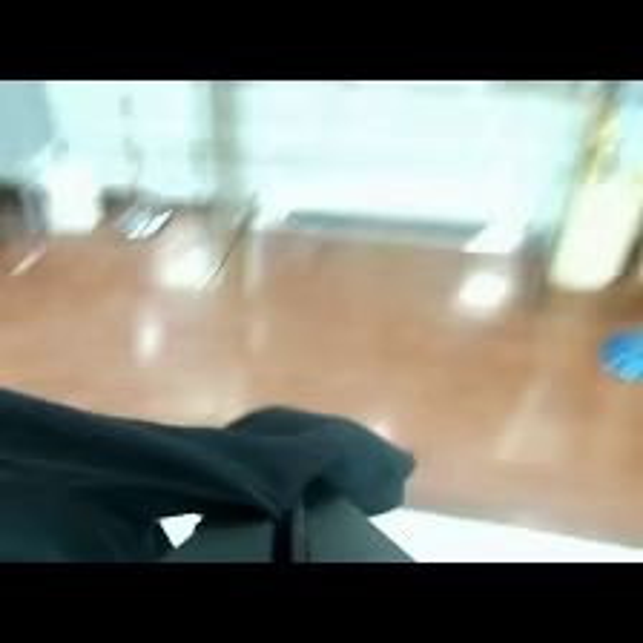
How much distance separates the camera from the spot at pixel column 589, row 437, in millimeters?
About 991 millimeters

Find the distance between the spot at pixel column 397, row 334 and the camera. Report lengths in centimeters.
About 120 centimeters

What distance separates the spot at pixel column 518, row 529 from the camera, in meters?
About 0.86 meters

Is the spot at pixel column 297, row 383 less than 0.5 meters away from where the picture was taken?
No

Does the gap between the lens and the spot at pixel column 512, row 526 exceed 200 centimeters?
No

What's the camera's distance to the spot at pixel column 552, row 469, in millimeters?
About 945 millimeters

